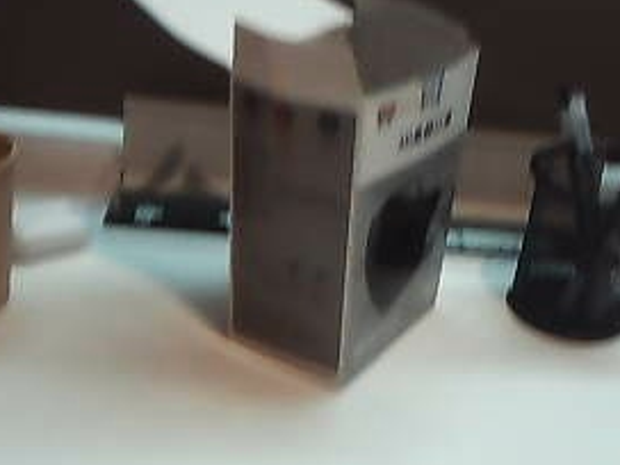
1. Give me the range from the camera to the point at (461, 286).
A) 1406 mm
B) 699 mm
B
2. Give me the range from the camera to the point at (23, 174).
A) 793 mm
B) 470 mm
A
3. Give me the range from the camera to the point at (33, 395).
A) 563 mm
B) 858 mm
A
4. Give me the range from the camera to the point at (600, 64).
A) 270 mm
B) 1365 mm
C) 463 mm
D) 795 mm
D
5. Give me the range from the camera to the point at (124, 445).
A) 531 mm
B) 820 mm
A
